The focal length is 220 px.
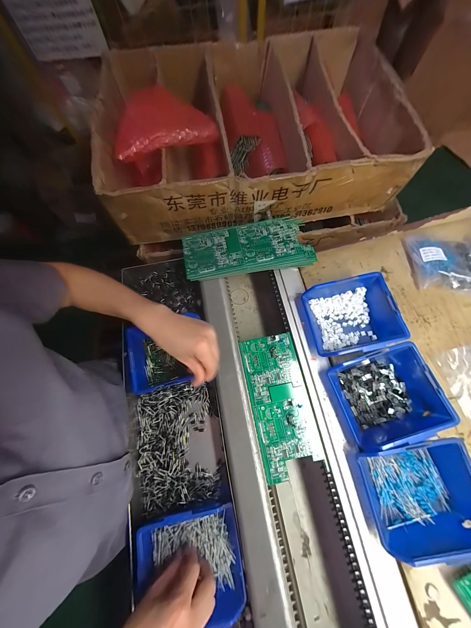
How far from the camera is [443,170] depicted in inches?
55.30

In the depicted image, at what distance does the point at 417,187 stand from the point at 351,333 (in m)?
1.73

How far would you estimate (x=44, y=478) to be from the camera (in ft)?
0.62

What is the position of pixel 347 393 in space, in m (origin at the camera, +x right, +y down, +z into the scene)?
(0.182, 0.128, 0.359)

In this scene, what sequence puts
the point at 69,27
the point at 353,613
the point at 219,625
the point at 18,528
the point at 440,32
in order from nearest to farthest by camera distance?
the point at 18,528, the point at 219,625, the point at 353,613, the point at 69,27, the point at 440,32

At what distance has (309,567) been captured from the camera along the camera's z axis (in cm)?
37.2

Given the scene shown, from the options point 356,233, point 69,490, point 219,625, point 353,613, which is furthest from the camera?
point 356,233

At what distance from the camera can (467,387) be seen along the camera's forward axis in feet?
1.16

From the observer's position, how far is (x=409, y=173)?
1.458 feet

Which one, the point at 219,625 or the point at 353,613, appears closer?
the point at 219,625

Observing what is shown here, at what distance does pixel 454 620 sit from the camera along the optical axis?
28.3 cm

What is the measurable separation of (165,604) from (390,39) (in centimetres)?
203.7

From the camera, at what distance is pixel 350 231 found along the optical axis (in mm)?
536

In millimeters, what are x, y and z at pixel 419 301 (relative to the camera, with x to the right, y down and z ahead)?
(338, -24, 408)

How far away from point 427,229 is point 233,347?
459mm

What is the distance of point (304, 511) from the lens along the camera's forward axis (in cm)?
40.2

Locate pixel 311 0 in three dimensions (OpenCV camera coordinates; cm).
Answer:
(26.1, -107.2, 75.9)

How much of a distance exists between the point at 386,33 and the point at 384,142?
1153mm

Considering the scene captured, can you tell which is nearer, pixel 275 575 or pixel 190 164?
pixel 275 575

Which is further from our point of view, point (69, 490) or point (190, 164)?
point (190, 164)

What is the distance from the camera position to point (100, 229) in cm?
130.5

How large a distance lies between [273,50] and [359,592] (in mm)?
1018

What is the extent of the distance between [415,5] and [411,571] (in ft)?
6.29
